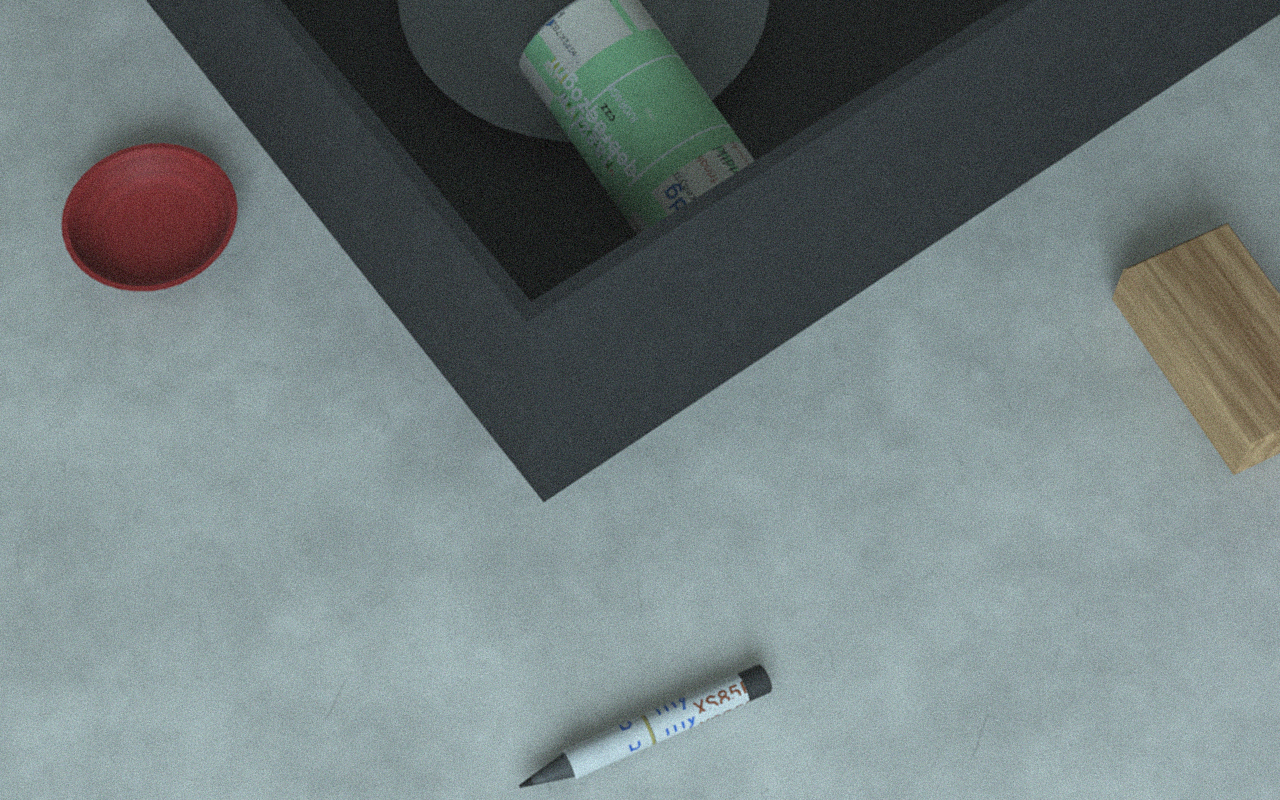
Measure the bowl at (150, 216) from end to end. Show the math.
True span ≈ 8.5 cm
Opposite edges: (65, 245), (233, 189)
Apparent span = sqrt((233 - 65)^2 + (245 - 189)^2) = 177 px
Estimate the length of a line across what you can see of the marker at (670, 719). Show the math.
True span ≈ 11.9 cm
Opposite edges: (519, 786), (768, 676)
Apparent span = sqrt((768 - 519)^2 + (786 - 676)^2) = 272 px
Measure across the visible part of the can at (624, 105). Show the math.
True span ≈ 6.4 cm
Opposite edges: (572, 142), (683, 64)
Apparent span = sqrt((683 - 572)^2 + (142 - 64)^2) = 136 px
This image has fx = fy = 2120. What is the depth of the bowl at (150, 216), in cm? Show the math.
Depth = focal length * true span / apparent span = 2120 * 8.5 / 177 = 101.8 cm
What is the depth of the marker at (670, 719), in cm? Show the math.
Depth = focal length * true span / apparent span = 2120 * 11.9 / 272 = 92.8 cm
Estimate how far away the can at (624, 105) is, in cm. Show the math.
Depth = focal length * true span / apparent span = 2120 * 6.4 / 136 = 99.8 cm
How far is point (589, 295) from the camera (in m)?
0.855
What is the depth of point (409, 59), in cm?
110.3
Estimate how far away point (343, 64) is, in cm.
110.1
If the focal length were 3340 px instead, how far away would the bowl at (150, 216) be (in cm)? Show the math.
Depth = focal length * true span / apparent span = 3340 * 8.5 / 177 = 160.4 cm
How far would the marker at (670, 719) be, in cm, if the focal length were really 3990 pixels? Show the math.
Depth = focal length * true span / apparent span = 3990 * 11.9 / 272 = 174.6 cm
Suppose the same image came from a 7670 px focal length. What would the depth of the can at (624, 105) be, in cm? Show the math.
Depth = focal length * true span / apparent span = 7670 * 6.4 / 136 = 360.9 cm
